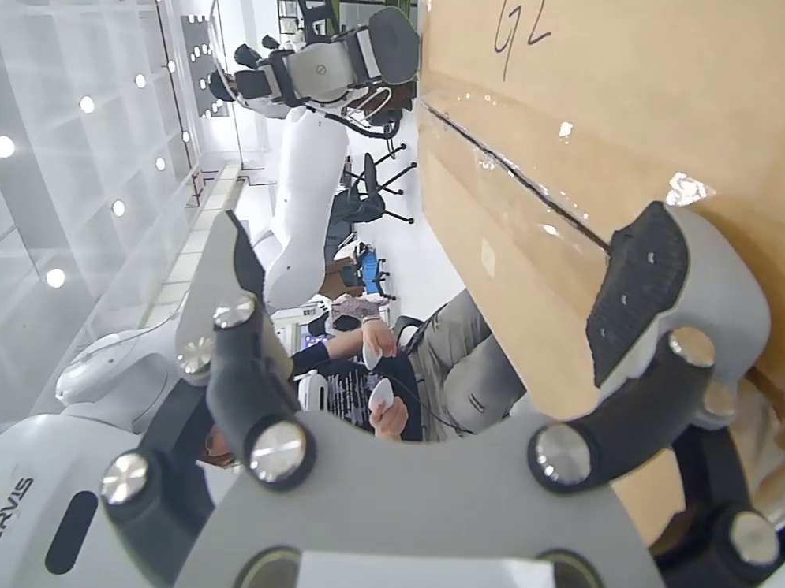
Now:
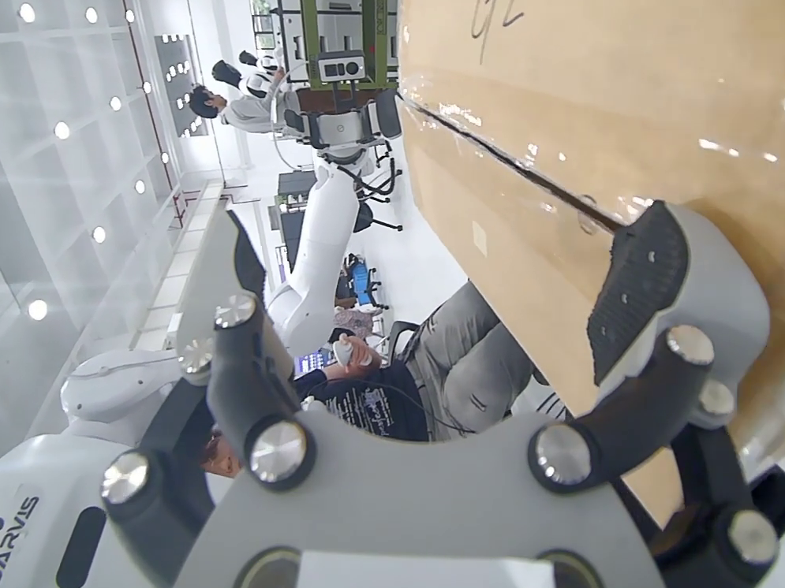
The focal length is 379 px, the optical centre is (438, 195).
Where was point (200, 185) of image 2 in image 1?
[219, 165]
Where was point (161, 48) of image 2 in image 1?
[187, 28]
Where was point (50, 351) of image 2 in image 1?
[66, 318]
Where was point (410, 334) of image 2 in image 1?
[414, 329]
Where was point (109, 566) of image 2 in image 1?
[99, 552]
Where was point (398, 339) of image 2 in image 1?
[403, 332]
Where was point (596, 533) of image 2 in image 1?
on the gripper
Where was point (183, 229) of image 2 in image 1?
[199, 208]
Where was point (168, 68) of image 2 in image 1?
[193, 48]
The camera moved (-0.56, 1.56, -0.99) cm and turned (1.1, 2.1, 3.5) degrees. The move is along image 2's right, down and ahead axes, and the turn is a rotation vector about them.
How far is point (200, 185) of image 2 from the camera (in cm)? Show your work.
Match in image 1: (219, 165)
Lens distortion: small
Corrected for the turn = (219, 165) rotated by (-1.1, -2.1, -3.5) degrees = (199, 186)
Shift in x = 199 - 200 = -1 px, too small to triangulate
Depth by eye: about 607.4 cm
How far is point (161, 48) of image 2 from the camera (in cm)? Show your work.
Match in image 1: (187, 28)
Lens distortion: too large to triangulate
Depth by eye: about 575.7 cm
